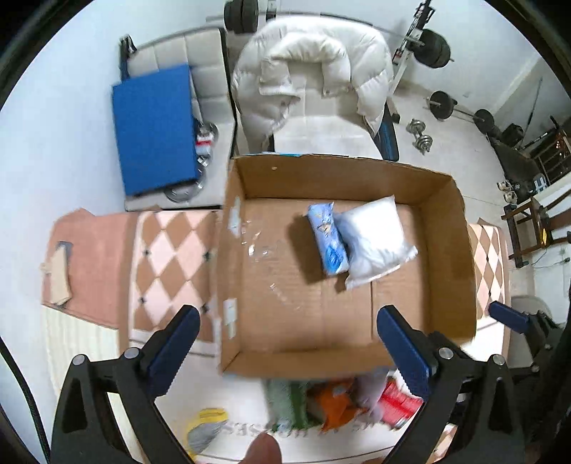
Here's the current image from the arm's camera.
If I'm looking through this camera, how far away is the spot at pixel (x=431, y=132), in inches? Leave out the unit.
53.2

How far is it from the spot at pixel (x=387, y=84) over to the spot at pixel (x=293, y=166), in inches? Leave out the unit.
26.7

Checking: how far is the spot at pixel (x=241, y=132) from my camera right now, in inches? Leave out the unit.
33.9

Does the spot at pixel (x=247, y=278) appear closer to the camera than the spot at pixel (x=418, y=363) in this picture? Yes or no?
no

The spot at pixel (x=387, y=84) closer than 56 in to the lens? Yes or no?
yes

